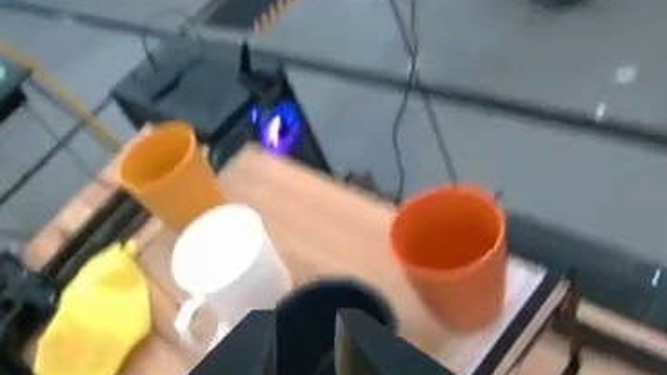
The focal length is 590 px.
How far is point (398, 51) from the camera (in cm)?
235.8
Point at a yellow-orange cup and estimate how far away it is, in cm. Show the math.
Position in the image: (166, 153)
Edge pixels: (134, 196), (205, 160)
Apparent span = sqrt((205 - 134)^2 + (196 - 160)^2) = 80 px
True span ≈ 7.7 cm
Depth = focal length * true span / apparent span = 590 * 7.7 / 80 = 56.8 cm
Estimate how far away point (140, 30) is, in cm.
301.8
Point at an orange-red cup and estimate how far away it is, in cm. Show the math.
Position in the image: (449, 246)
Edge pixels: (448, 186), (448, 326)
Apparent span = 326 - 186 = 140 px
True span ≈ 10.4 cm
Depth = focal length * true span / apparent span = 590 * 10.4 / 140 = 43.8 cm
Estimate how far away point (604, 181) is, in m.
1.621
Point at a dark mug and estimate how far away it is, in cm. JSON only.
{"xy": [311, 303], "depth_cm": 44.7}
